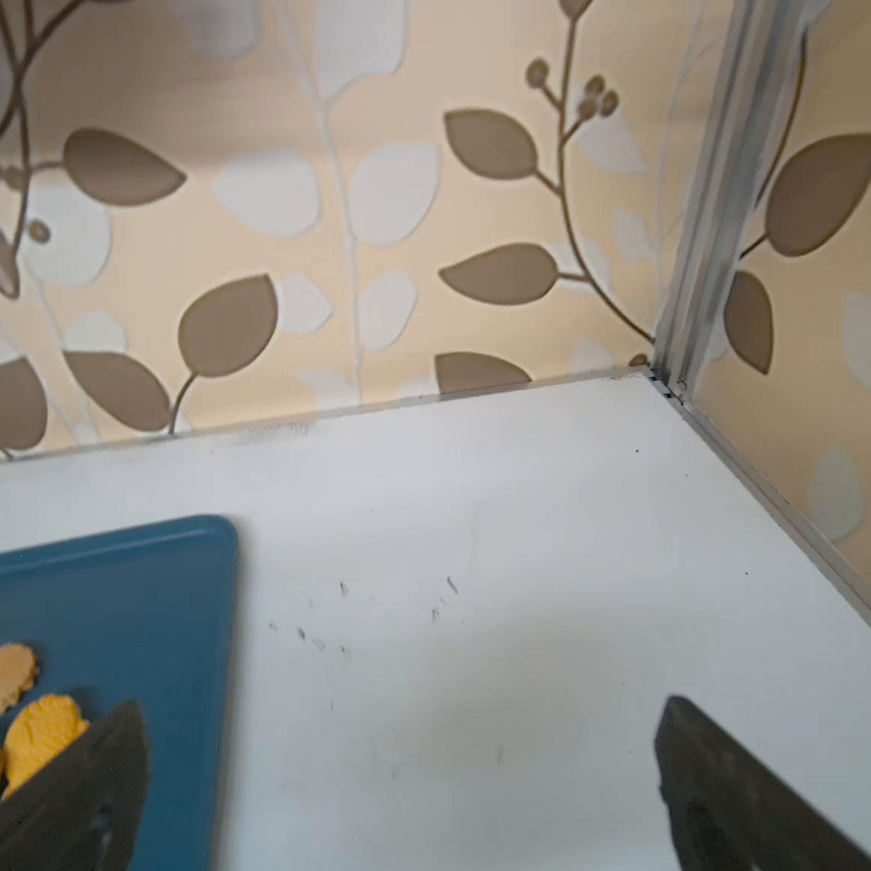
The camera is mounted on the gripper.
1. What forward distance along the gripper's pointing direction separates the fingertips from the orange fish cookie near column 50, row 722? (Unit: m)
0.113 m
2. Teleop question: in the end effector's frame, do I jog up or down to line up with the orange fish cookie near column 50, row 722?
down
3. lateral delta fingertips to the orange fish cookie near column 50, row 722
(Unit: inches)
left by 7.2 in
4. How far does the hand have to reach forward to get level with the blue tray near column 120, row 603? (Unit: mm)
194 mm
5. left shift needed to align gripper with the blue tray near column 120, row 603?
yes
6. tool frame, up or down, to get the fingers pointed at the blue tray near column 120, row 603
down
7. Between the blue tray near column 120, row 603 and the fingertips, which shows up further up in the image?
the blue tray near column 120, row 603
